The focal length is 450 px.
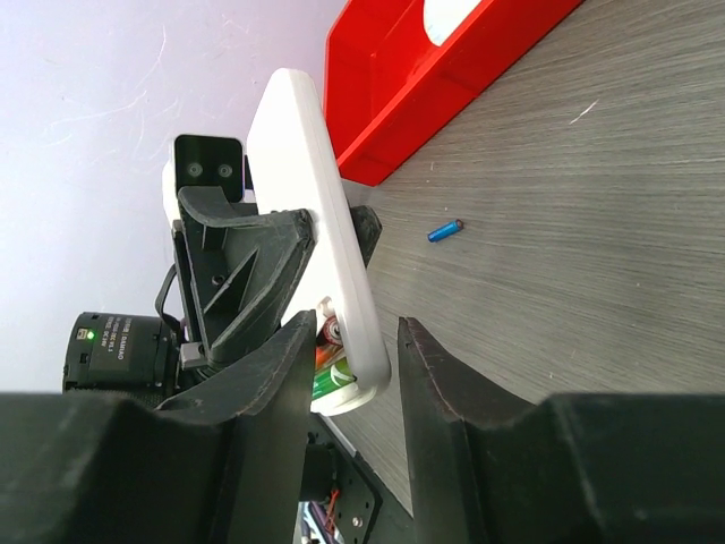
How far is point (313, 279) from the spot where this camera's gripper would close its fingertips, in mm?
22

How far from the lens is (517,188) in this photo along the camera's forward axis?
1.251 feet

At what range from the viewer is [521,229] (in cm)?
36.6

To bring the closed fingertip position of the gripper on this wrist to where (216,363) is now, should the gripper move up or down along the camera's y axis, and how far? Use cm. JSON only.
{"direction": "down", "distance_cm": 2.1}

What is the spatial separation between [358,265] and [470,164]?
331 millimetres

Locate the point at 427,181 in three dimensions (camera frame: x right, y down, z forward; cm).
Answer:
(7.1, -10.0, 49.8)

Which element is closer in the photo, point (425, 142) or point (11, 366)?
point (425, 142)

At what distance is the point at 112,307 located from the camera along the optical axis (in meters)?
0.644

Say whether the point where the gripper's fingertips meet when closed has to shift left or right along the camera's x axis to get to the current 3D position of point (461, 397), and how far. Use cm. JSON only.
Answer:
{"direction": "right", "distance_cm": 2.0}

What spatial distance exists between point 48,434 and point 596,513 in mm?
40

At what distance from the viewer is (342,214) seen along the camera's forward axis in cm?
15.1

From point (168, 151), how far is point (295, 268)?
0.573 m

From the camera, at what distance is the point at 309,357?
0.405 feet

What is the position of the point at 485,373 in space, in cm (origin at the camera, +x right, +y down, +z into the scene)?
(10.0, 8.4, 36.6)

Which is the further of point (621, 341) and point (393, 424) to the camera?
point (393, 424)

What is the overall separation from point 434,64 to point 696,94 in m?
0.205

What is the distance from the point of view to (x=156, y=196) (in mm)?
643

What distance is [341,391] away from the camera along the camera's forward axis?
0.146 metres

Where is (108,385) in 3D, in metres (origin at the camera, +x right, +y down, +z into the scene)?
(-0.143, 0.064, 0.246)

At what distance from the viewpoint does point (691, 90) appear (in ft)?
0.899

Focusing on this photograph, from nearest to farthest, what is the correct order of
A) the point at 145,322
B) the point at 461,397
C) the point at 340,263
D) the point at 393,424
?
the point at 461,397 < the point at 340,263 < the point at 145,322 < the point at 393,424

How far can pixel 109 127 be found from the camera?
1.968 feet

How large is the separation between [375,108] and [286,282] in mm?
548

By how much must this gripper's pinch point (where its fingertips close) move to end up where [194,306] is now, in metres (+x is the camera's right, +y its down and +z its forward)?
(-0.078, -0.001, 0.062)

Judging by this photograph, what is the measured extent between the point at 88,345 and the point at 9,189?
0.463 metres

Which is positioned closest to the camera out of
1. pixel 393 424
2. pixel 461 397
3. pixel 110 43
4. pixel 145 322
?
pixel 461 397

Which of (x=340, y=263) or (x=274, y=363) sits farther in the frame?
(x=340, y=263)
